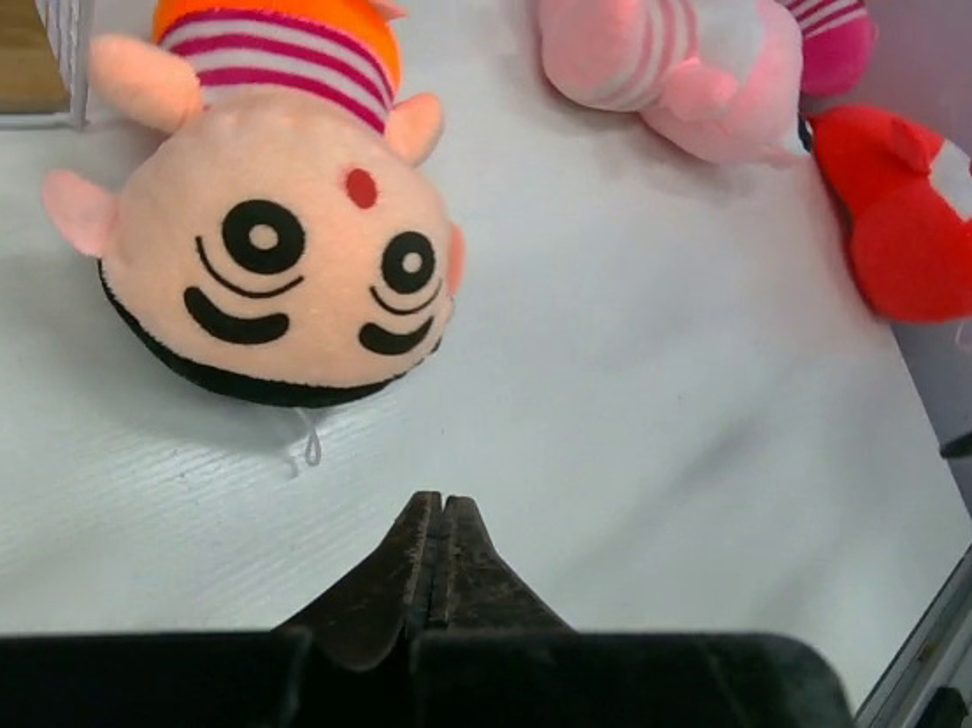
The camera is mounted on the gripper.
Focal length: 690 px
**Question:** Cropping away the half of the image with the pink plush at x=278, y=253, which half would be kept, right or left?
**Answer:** right

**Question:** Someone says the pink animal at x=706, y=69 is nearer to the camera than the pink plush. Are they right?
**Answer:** no

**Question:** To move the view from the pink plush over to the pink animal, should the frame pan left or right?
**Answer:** right

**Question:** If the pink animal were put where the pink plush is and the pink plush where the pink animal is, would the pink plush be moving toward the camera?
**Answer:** no

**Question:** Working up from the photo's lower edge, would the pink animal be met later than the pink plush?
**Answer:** yes

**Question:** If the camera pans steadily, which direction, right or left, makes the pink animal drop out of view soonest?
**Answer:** left

